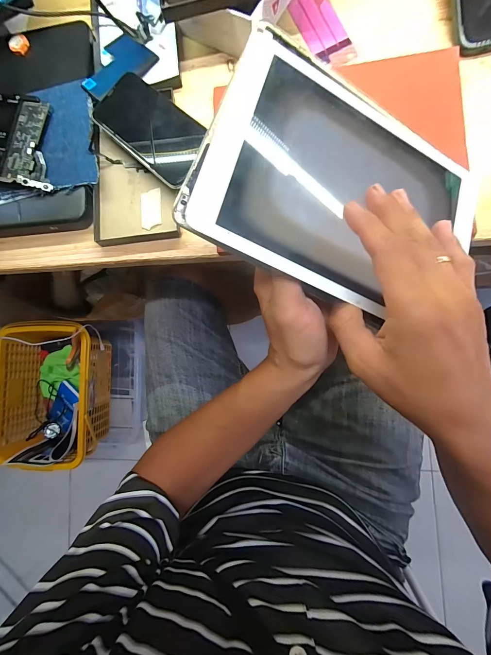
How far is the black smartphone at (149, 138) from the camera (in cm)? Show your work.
Opposite edges: (96, 104), (186, 175)
True size across the view ~ 12.6 cm
Size in pixels = sqrt((186 - 96)**2 + (175 - 104)**2) = 115 px
Focal length ~ 290 px
Distance from the camera = focal length * true size / size in pixels = 290 * 12.6 / 115 = 31.8 cm
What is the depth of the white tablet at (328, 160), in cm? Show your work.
Opposite edges: (214, 121), (470, 247)
True size across the view ~ 21.6 cm
Size in pixels = sqrt((470 - 214)**2 + (247 - 121)**2) = 285 px
Distance from the camera = focal length * true size / size in pixels = 290 * 21.6 / 285 = 22.0 cm
